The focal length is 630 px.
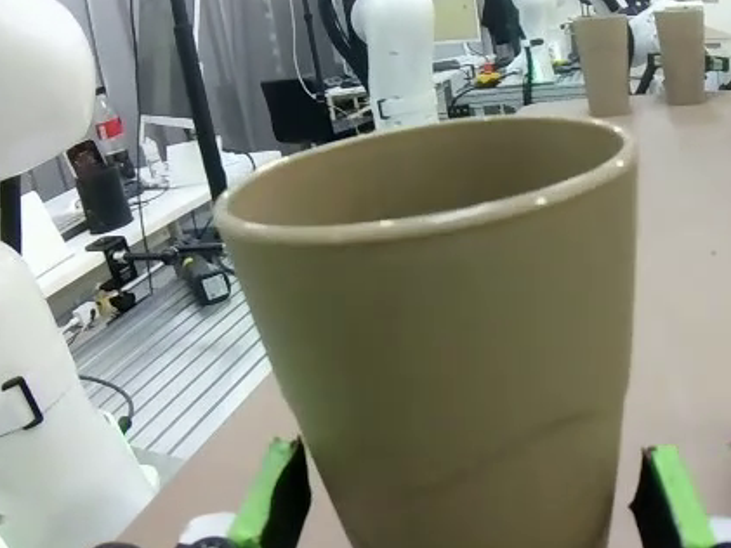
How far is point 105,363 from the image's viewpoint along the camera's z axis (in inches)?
30.46

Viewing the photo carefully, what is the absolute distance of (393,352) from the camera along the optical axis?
8.9 cm

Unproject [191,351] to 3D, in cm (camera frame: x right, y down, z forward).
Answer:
(-22.0, 9.7, 76.2)

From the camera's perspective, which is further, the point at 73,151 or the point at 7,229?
the point at 73,151

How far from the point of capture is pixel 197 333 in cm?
80.6

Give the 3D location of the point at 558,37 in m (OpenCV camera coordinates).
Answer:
(0.823, -1.033, 2.471)

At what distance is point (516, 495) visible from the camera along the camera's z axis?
0.10 meters

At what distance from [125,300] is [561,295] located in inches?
36.75

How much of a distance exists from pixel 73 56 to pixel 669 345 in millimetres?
391

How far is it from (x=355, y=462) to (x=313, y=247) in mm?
44

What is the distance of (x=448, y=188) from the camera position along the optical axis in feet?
0.51

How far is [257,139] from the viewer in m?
4.71

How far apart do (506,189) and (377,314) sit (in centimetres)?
7.8

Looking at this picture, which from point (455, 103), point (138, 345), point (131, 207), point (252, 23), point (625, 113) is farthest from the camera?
point (252, 23)

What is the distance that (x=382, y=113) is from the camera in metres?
1.00

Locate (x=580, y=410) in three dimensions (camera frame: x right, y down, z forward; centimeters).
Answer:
(3.6, 2.3, 9.8)

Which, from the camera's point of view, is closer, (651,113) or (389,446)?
(389,446)

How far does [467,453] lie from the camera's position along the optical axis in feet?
0.32

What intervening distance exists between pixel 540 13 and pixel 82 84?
2309mm

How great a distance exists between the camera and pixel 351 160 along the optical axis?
0.502 ft

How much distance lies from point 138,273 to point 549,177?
38.15 inches

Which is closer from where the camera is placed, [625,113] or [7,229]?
[7,229]

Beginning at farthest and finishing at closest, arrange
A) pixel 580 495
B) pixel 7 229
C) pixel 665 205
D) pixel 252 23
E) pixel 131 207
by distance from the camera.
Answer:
pixel 252 23
pixel 131 207
pixel 665 205
pixel 7 229
pixel 580 495
